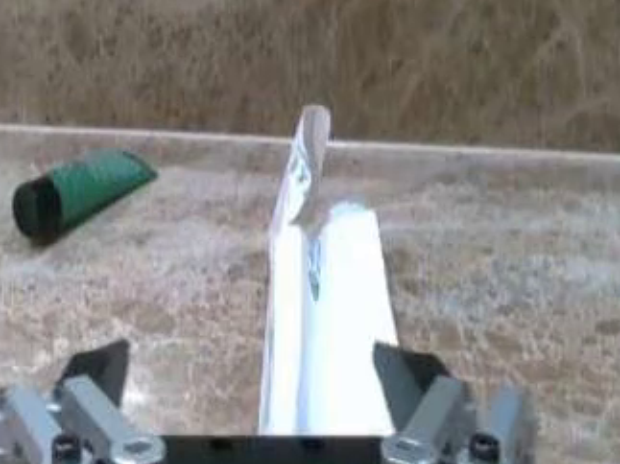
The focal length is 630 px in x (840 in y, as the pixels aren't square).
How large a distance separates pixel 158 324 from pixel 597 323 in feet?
0.691

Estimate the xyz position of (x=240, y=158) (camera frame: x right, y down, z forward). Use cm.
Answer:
(-4.9, -3.9, 43.6)

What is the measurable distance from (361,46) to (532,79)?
118 millimetres

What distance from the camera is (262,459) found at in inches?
5.39

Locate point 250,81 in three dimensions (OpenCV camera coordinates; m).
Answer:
(-0.043, -0.082, 0.447)

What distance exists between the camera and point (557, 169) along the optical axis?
447 mm

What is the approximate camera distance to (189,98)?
449mm

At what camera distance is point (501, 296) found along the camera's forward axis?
33.5 centimetres

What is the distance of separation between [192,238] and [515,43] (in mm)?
245

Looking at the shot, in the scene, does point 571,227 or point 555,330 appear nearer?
point 555,330

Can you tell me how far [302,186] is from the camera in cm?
30.0

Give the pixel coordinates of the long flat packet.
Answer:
[329,313]

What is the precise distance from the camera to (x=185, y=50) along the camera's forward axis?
439mm

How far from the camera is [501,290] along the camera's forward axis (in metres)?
0.339

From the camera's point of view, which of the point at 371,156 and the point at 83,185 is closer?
the point at 83,185

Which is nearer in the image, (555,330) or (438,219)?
(555,330)

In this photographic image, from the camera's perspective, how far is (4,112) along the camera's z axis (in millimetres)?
449

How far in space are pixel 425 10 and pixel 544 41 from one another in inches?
3.20
